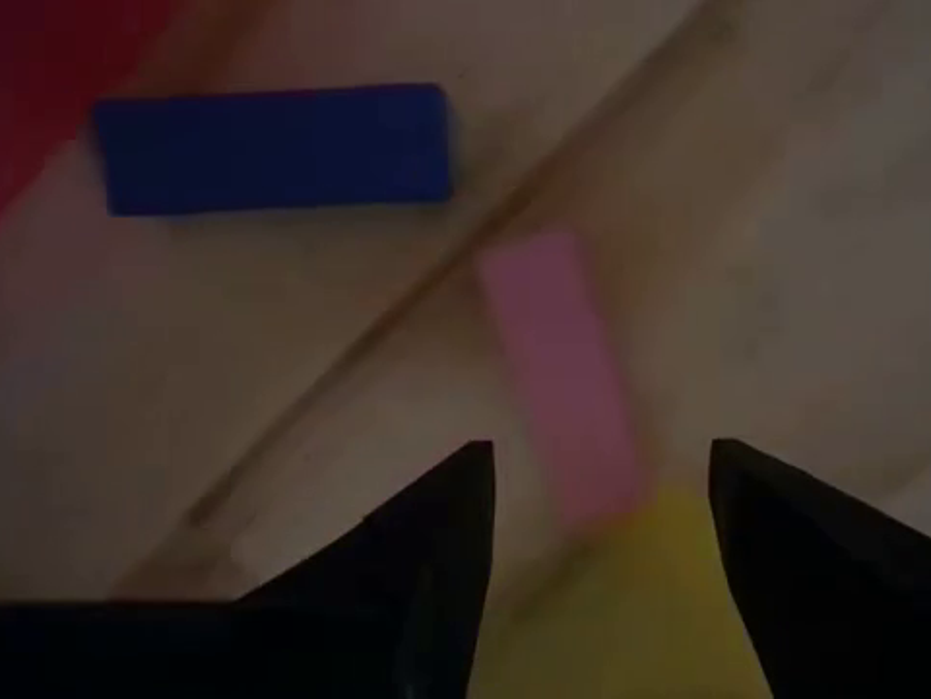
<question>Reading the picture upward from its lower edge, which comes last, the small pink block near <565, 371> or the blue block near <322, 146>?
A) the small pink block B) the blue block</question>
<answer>B</answer>
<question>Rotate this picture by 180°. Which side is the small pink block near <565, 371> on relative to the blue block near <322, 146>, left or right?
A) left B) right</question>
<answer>A</answer>
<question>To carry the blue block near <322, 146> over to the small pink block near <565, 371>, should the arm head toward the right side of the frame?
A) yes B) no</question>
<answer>A</answer>
